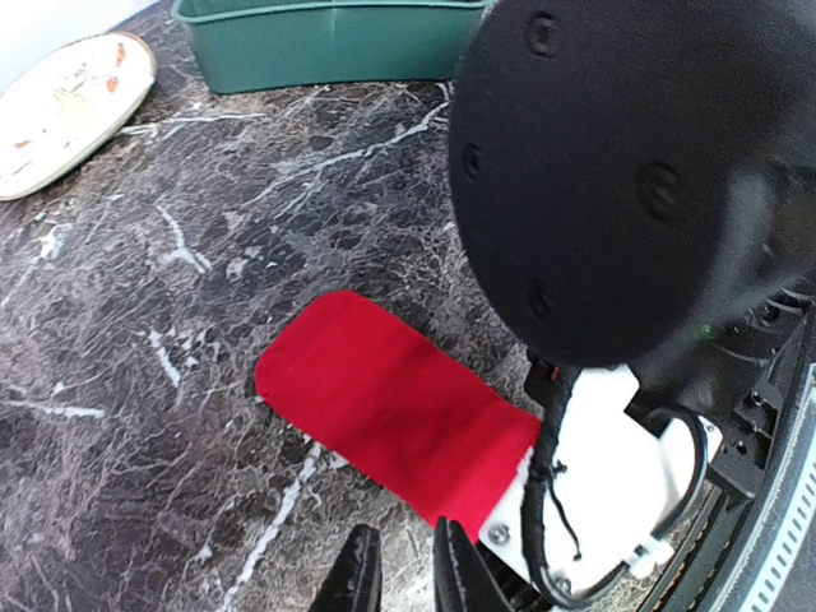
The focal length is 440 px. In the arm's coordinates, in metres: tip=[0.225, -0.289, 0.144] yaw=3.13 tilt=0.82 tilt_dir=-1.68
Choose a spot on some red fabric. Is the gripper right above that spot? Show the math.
Red fabric: at (349, 375)
Going straight down, the gripper lands at: (378, 505)
Offset right in the image ~ -0.015 m
Offset up in the image ~ 0.069 m
Image right, in the arm's axes = (cos(yaw), sin(yaw)) = (cos(3.13), sin(3.13)) = (-1.000, 0.012)
Image up, in the arm's axes = (-sin(yaw), cos(yaw)) = (-0.012, -1.000)
Move = offset right * image right + offset up * image up = -0.015 * (-1.000, 0.012) + 0.069 * (-0.012, -1.000) = (0.014, -0.069) m
Goal = tip + move = (0.225, -0.289) + (0.014, -0.069) = (0.239, -0.358) m
Length of the move = sqrt(0.014**2 + (-0.069)**2) = 0.070 m
Lined up (within 0.02 m)? 0.070 >= 0.02, so no
